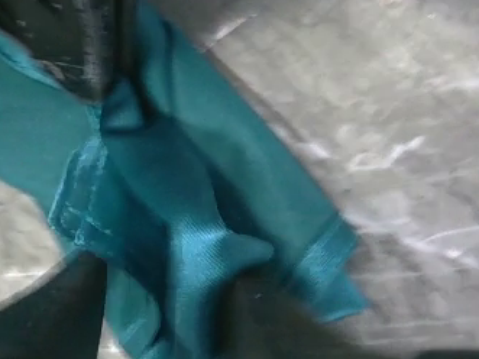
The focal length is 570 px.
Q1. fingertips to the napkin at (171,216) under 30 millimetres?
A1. Yes.

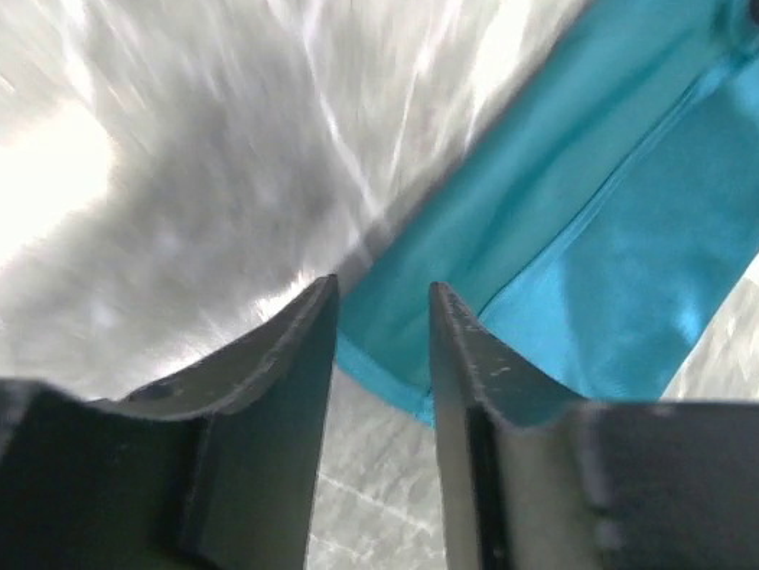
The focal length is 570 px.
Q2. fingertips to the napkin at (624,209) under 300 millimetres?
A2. Yes.

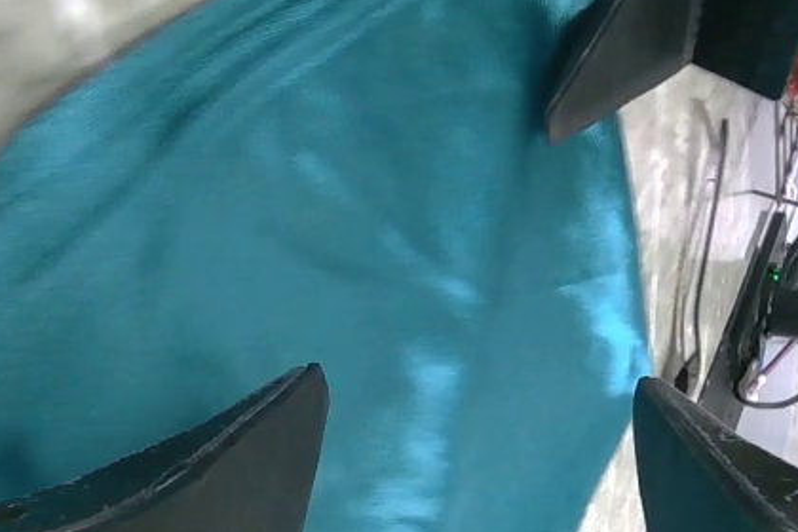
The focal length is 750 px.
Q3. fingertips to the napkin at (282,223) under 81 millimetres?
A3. Yes.

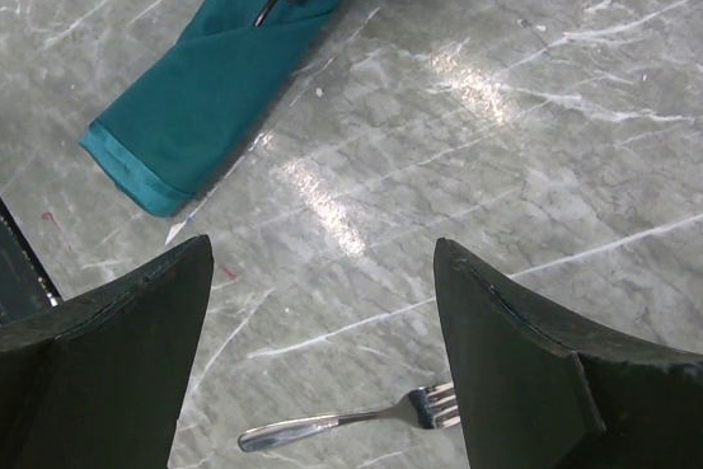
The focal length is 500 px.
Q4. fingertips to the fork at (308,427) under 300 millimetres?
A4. Yes.

